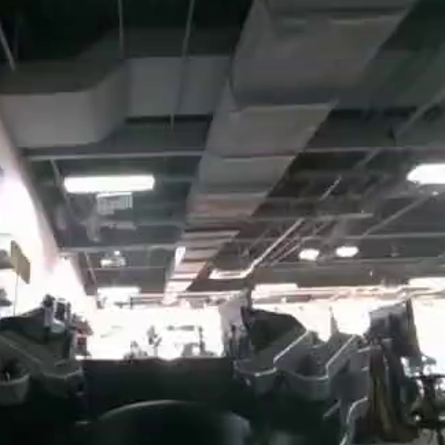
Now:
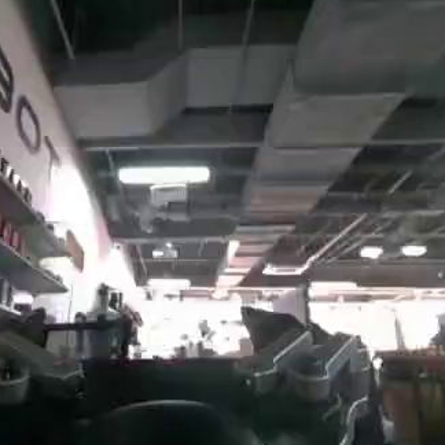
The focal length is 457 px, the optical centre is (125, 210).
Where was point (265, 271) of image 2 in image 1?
[212, 275]
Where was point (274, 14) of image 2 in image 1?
[211, 26]
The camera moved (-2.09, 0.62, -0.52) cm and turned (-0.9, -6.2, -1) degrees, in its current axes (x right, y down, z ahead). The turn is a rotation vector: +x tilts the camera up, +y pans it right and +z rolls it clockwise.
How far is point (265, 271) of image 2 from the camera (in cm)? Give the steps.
Match in image 1: (212, 275)
Lens distortion: small
Corrected for the turn = (212, 275) rotated by (0.9, 6.2, 1) degrees = (263, 271)
Parallax in x = 263 - 265 = -2 px, too small to triangulate
Depth by eye: about 206.1 cm
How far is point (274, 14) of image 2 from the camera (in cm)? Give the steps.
Match in image 1: (211, 26)
Lens distortion: small
Corrected for the turn = (211, 26) rotated by (0.9, 6.2, 1) degrees = (268, 14)
Parallax in x = 268 - 274 = -6 px, too small to triangulate
Depth by eye: about 115.3 cm
